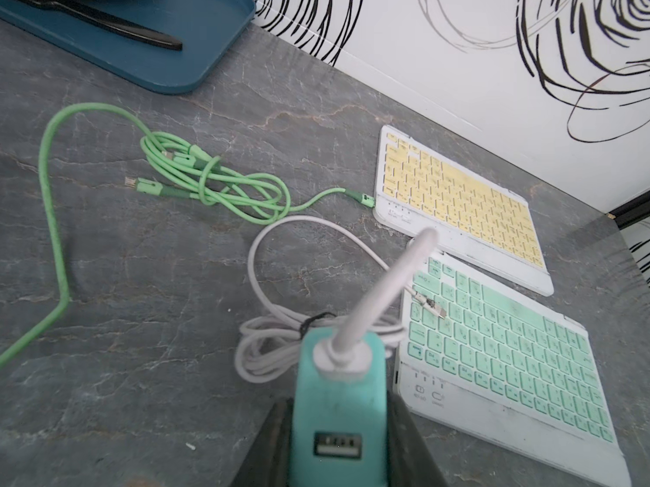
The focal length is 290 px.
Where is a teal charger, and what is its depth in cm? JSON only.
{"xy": [338, 427], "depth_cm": 7.6}
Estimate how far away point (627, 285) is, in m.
0.45
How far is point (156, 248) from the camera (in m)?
0.20
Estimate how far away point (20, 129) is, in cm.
19.5
